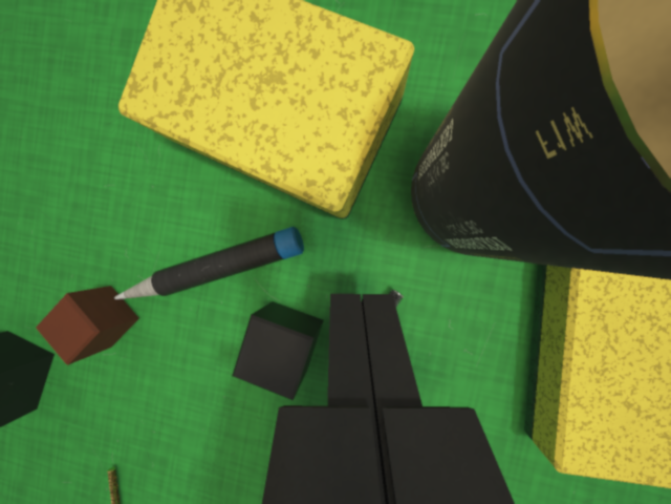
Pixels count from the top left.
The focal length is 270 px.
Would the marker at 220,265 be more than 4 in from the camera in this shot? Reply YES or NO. YES.
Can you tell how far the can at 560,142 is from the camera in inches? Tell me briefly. About 1.4 in from the camera.
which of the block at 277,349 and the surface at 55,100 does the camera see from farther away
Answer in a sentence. The more distant is the surface at 55,100.
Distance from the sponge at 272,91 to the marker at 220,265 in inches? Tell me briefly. Looks like 3.4 in.
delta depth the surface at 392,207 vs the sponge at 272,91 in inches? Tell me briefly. 1.4 in more distance.
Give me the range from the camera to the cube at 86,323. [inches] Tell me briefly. Roughly 5.4 in from the viewpoint.
